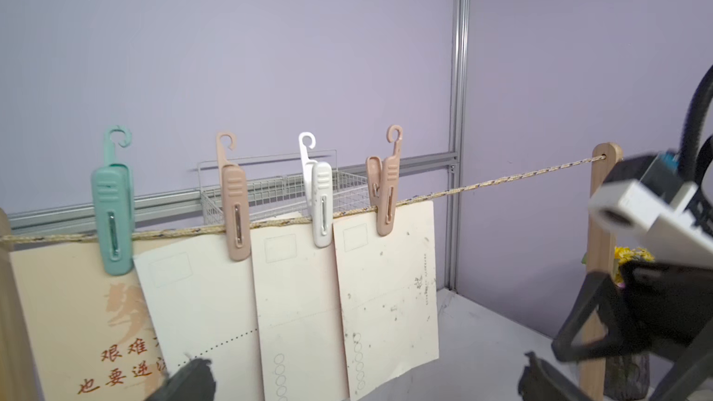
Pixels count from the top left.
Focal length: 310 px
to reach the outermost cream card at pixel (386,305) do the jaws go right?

yes

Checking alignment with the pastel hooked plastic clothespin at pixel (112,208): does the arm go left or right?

left

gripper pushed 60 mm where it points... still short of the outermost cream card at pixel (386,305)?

yes

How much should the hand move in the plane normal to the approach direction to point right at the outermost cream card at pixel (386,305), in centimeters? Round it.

right by 1 cm, down by 10 cm

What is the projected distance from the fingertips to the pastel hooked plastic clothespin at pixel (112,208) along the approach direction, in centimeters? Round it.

8 cm

